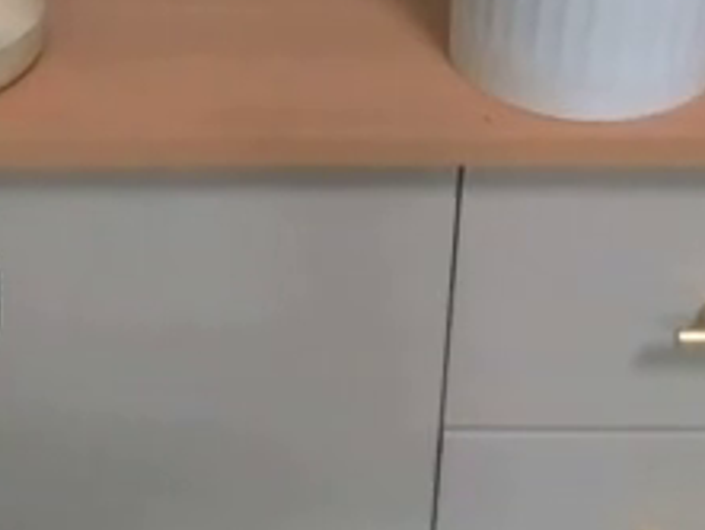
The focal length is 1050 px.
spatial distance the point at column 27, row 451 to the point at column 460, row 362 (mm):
293
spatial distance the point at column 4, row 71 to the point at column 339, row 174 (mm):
176
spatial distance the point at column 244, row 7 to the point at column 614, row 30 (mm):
226
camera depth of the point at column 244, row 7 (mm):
608
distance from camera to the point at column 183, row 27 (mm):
590
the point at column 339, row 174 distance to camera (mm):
526
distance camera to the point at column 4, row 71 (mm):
524
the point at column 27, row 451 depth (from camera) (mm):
677
